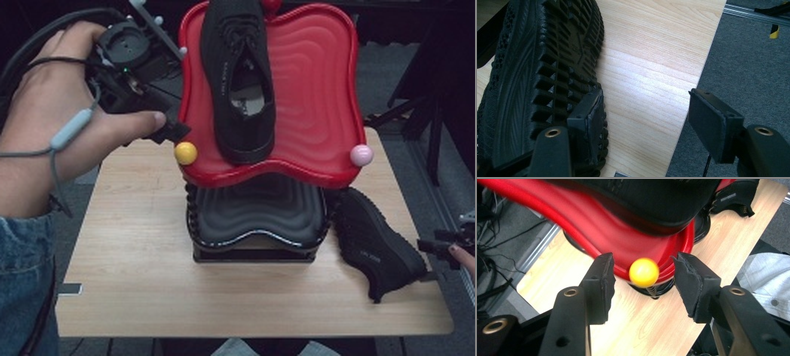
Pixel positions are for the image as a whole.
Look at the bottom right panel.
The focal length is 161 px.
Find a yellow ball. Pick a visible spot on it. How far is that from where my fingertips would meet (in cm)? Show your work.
Where the fingertips would meet: pixel (640, 260), depth: about 10.8 cm
Yellow ball: pixel (644, 272), depth: about 15.9 cm
Ahead = object depth - fingertip depth = 15.9 - 10.8 = 5.1 cm
Right of the fingertips: about 0.6 cm
Down from the fingertips: about 0.9 cm
Distance = sqrt(ahead^2 + right^2 + down^2) = sqrt(5.1^2 + 0.6^2 + 0.9^2) = 5.2 cm
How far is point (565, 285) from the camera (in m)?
0.56
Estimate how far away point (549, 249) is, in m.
0.61
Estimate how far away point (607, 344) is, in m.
0.49
